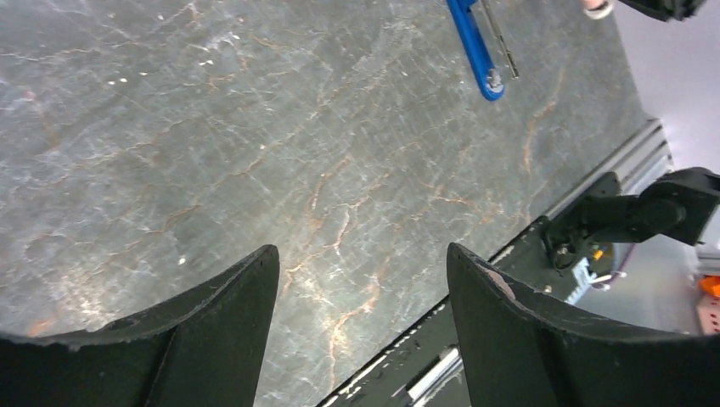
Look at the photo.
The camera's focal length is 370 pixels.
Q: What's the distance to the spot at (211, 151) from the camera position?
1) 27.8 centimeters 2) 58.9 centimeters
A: 1)
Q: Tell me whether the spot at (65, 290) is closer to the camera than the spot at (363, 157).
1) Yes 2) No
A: 1)
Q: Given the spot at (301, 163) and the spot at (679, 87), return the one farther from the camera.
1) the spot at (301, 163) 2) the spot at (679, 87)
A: 2)
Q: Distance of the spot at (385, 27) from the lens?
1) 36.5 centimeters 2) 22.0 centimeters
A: 1)
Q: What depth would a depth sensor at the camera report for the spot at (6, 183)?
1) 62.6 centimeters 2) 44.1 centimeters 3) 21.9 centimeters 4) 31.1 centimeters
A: 3)
